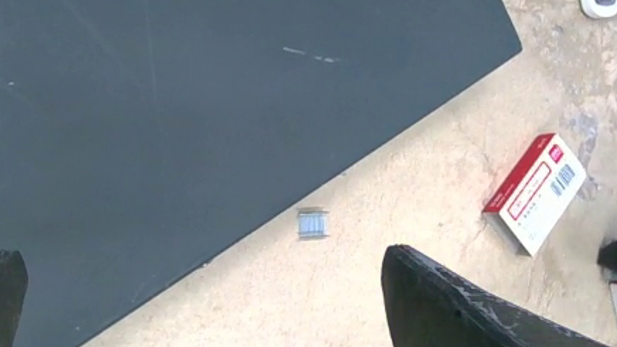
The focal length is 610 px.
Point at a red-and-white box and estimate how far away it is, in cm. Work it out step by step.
Pixel: (532, 198)
Edge pixels: (510, 171), (564, 211)
Span in pixels = sqrt((564 - 510)**2 + (211 - 171)**2) = 67 px
Actual span ~ 4.2 cm
Distance = focal length * actual span / span in pixels = 610 * 4.2 / 67 = 38.2 cm
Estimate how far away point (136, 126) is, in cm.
24.1
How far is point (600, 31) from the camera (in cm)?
40.9
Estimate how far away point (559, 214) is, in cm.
36.7
